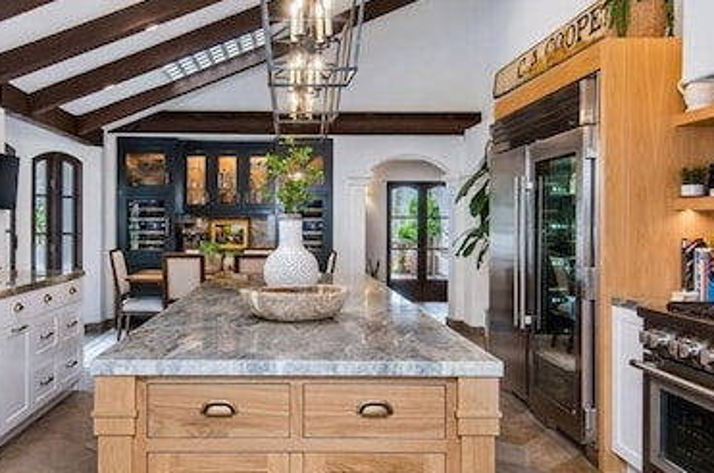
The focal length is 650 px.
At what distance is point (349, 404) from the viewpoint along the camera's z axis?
1.82 meters

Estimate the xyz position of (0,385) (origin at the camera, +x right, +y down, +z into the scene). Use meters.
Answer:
(-1.93, 0.81, 3.36)

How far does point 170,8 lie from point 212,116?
360 centimetres

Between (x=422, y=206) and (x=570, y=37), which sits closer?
(x=570, y=37)

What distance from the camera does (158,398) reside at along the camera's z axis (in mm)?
1769

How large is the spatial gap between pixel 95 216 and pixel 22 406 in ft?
14.0

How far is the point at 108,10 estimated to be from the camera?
4163 mm

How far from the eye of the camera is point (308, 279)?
268 centimetres

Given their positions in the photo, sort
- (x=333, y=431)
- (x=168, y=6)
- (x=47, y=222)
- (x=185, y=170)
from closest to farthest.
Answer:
(x=333, y=431) → (x=168, y=6) → (x=47, y=222) → (x=185, y=170)

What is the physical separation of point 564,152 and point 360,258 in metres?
4.73

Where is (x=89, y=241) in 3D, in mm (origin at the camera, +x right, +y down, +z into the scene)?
(-3242, 57, 7567)

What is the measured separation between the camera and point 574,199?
379cm

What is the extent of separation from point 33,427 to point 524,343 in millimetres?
3266

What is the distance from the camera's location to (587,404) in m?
3.61

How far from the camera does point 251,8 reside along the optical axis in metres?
5.27

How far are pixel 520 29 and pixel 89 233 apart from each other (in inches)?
209

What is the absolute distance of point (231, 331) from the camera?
7.14 ft

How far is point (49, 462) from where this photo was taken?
11.1ft

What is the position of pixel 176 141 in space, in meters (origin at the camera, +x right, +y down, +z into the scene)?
(-2.30, -1.21, 8.00)

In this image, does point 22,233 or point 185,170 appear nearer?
point 22,233

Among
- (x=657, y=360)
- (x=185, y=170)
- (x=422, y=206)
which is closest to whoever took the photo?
(x=657, y=360)

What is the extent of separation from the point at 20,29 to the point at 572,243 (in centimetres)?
363

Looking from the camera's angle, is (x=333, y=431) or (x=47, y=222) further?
(x=47, y=222)
